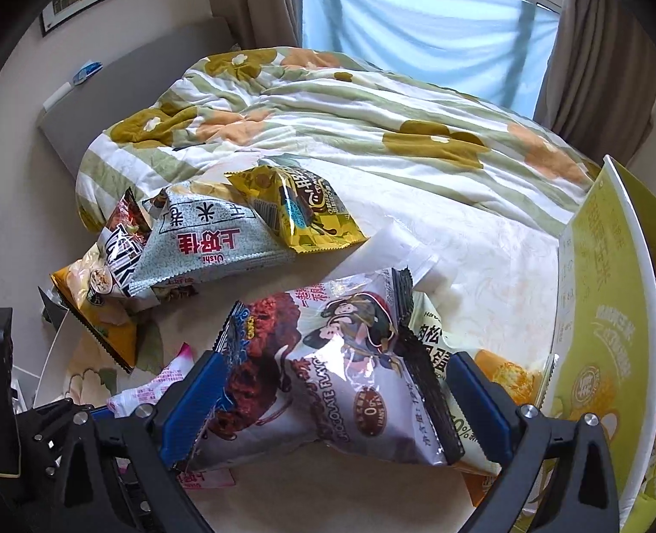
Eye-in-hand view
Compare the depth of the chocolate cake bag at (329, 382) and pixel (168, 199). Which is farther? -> Probably pixel (168, 199).
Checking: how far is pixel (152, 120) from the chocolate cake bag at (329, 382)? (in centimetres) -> The distance is about 100.8 cm.
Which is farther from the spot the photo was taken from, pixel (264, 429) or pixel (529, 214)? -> Pixel (529, 214).
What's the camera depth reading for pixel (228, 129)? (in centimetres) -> Around 70.3 cm.
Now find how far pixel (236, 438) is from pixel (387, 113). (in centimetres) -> The distance is about 79.9 cm.
